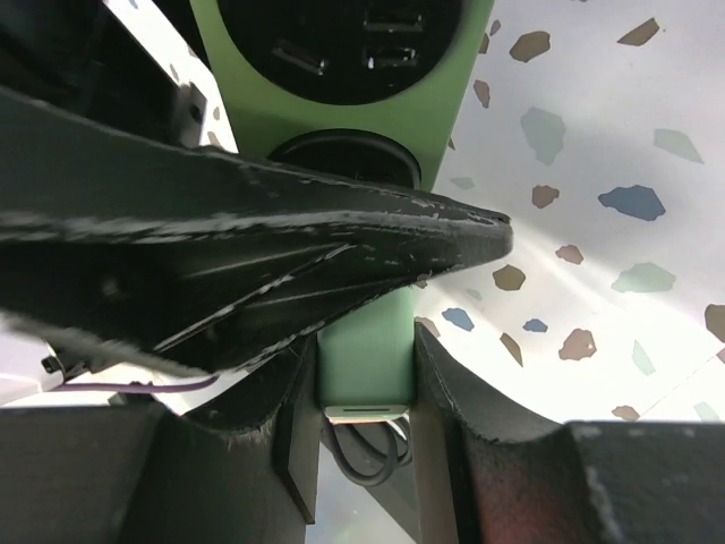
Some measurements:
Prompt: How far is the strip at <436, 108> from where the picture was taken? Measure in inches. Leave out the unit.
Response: 3.6

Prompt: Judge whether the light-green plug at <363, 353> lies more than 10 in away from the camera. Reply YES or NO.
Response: NO

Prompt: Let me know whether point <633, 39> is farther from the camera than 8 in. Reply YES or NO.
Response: NO

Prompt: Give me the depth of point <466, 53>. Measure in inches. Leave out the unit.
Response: 3.2

